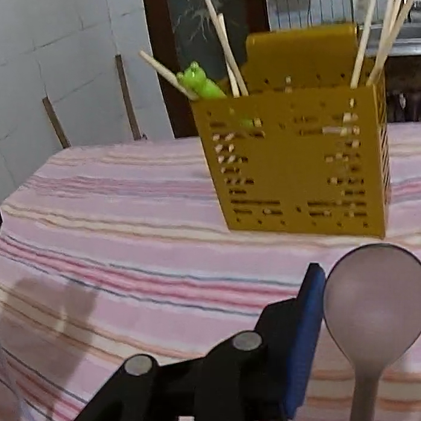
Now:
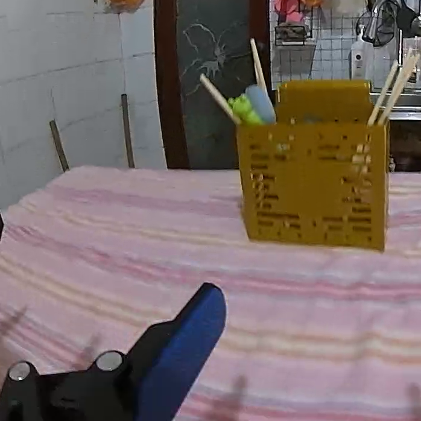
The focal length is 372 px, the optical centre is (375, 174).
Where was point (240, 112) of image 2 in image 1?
[193, 86]
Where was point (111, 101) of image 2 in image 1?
[105, 64]
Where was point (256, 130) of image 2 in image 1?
[215, 105]
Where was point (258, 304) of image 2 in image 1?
[234, 325]
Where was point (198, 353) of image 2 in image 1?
on the gripper
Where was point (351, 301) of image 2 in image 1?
hidden
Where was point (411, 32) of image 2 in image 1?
out of view
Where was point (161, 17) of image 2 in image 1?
out of view
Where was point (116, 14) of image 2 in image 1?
out of view
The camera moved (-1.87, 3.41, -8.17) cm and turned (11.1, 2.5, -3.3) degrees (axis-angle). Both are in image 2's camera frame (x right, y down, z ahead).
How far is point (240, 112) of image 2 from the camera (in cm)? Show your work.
In image 1: (193, 86)
Lens distortion: too large to triangulate
Depth ≈ 34.5 cm
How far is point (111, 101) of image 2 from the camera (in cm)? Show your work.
In image 1: (105, 64)
Lens distortion: too large to triangulate
Depth ≈ 154.6 cm
